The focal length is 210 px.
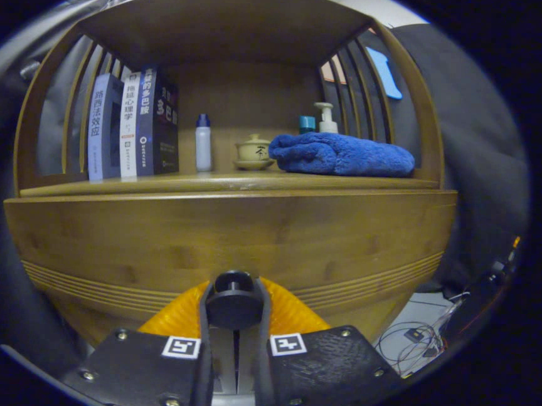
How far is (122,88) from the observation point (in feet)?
0.91

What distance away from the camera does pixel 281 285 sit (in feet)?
0.52

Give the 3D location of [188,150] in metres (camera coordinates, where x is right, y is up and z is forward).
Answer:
(-0.199, 0.153, 0.463)

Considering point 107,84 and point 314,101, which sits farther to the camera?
point 314,101

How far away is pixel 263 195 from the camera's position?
0.14m

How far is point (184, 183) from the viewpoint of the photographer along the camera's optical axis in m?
0.15

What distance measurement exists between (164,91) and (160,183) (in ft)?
1.09

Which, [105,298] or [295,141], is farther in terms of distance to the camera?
[295,141]

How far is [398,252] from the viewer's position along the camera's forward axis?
18.7cm

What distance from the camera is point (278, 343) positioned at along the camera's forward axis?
2.57 inches

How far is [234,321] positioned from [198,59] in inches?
24.85

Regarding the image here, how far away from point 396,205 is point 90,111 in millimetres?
488

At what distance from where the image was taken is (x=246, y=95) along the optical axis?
46.7cm

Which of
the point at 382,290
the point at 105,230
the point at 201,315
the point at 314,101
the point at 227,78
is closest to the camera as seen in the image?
the point at 201,315

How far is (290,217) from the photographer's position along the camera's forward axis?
0.490 ft

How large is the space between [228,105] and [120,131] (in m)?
0.28

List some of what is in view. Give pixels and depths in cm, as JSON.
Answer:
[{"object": "black drawer knob", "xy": [233, 302], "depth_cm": 11.1}]

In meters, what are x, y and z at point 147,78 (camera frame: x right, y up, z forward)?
(-0.218, 0.278, 0.266)
